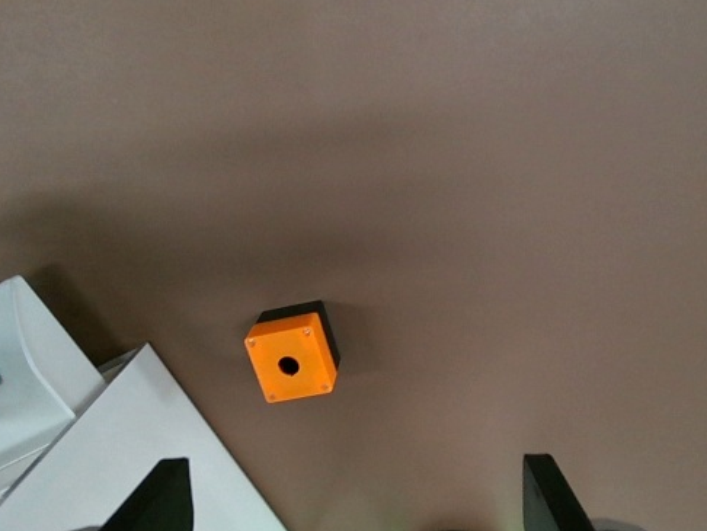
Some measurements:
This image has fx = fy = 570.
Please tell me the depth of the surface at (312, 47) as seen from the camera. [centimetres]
52.5 centimetres
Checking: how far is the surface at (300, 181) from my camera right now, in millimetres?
577 millimetres
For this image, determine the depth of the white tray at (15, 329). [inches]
23.0 inches
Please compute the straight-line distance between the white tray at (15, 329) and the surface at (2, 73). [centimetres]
25.5 centimetres
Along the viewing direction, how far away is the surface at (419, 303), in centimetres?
61.0 centimetres
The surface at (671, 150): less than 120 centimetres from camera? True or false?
True
